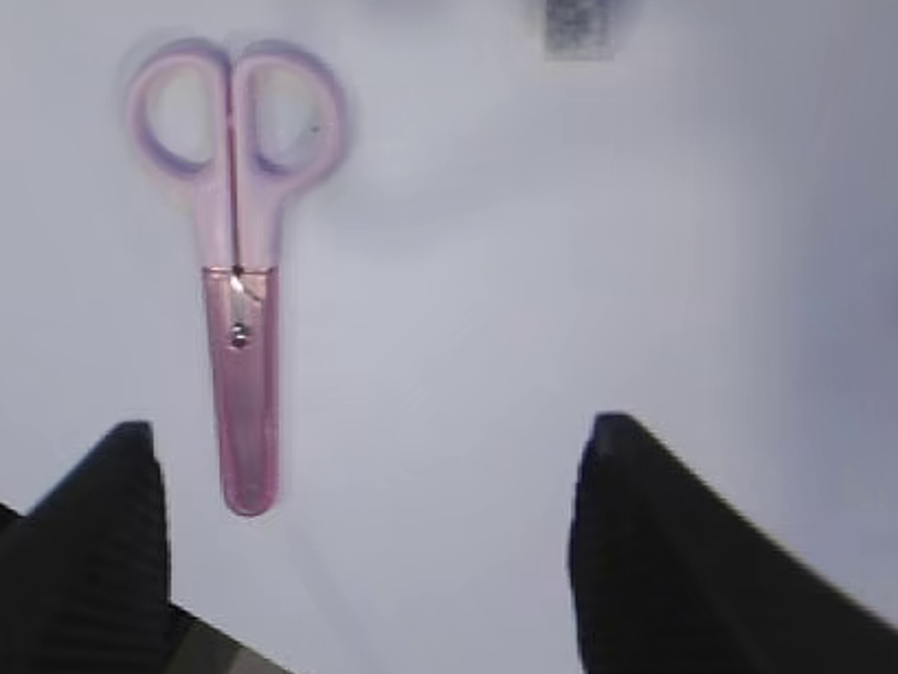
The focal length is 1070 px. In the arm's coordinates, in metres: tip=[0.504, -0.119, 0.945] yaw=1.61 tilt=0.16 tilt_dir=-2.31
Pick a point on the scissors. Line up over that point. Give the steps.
Scissors: at (240, 192)
Going straight down, the gripper lands at: (423, 139)
Gap right in the image: about -0.046 m
Gap up in the image: about -0.013 m
Image right, in the arm's axes = (cos(yaw), sin(yaw)) = (cos(1.61), sin(1.61)) = (-0.039, 0.999)
Image up, in the arm's axes = (-sin(yaw), cos(yaw)) = (-0.999, -0.039)
Move = gap right * image right + gap up * image up = -0.046 * (-0.039, 0.999) + (-0.013) * (-0.999, -0.039) = (0.015, -0.045) m
Target = tip + move = (0.504, -0.119) + (0.015, -0.045) = (0.519, -0.164) m
Length of the move = sqrt(0.015^2 + (-0.045)^2) = 0.047 m
Already lined up (within 0.02 m)? 0.047 >= 0.02, so no
